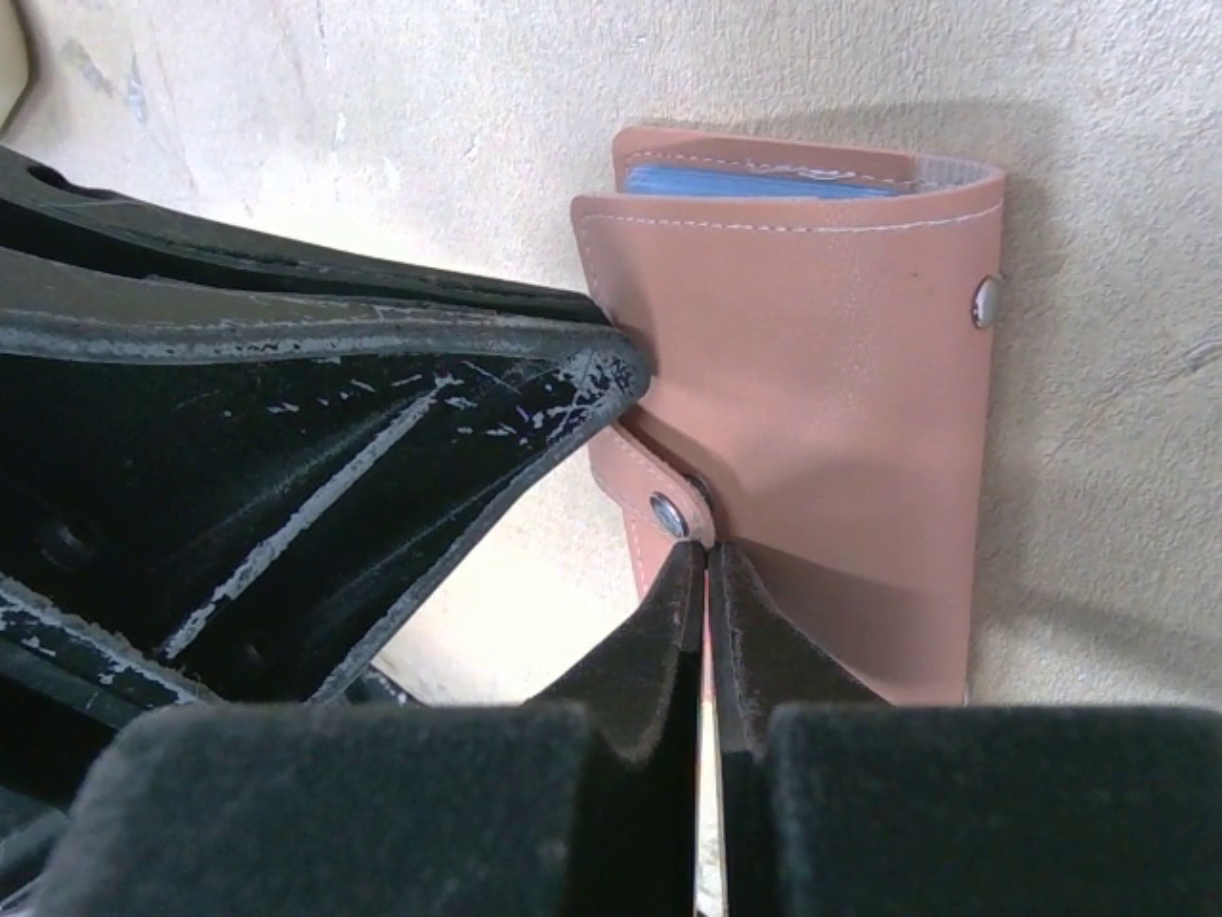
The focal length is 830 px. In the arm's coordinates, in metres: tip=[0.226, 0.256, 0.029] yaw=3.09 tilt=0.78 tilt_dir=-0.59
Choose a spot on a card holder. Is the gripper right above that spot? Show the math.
Card holder: at (793, 258)
Spot straight below the gripper: (781, 506)
Offset right in the image ≈ 0.015 m
Offset up in the image ≈ 0.057 m
Image right, in the arm's axes = (cos(yaw), sin(yaw)) = (cos(3.09), sin(3.09)) = (-0.999, 0.052)
Image up, in the arm's axes = (-sin(yaw), cos(yaw)) = (-0.052, -0.999)
Move = offset right * image right + offset up * image up = 0.015 * (-0.999, 0.052) + 0.057 * (-0.052, -0.999) = (-0.018, -0.056) m
Target = tip + move = (0.226, 0.256) + (-0.018, -0.056) = (0.208, 0.200) m
Length of the move = sqrt((-0.018)^2 + (-0.056)^2) = 0.059 m
Lined up (within 0.02 m)? 0.059 >= 0.02, so no
